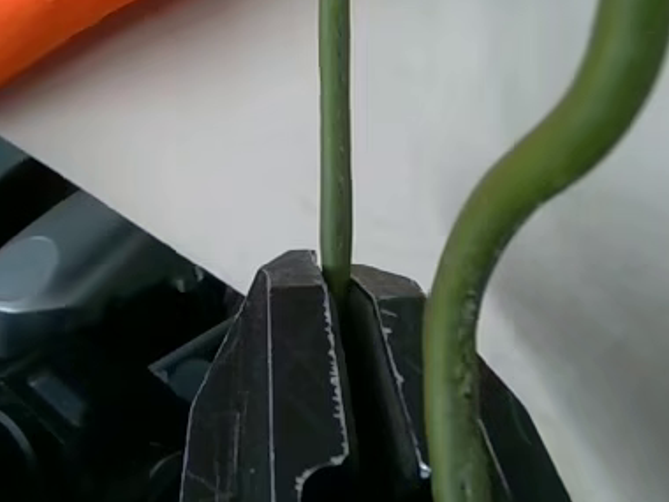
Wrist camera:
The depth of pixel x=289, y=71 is 161 millimeters.
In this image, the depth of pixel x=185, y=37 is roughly 177 millimeters.
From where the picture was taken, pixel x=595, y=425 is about 133 millimeters away.
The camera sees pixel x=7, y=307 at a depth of 404 millimeters.
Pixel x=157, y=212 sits 193 millimeters from the camera.
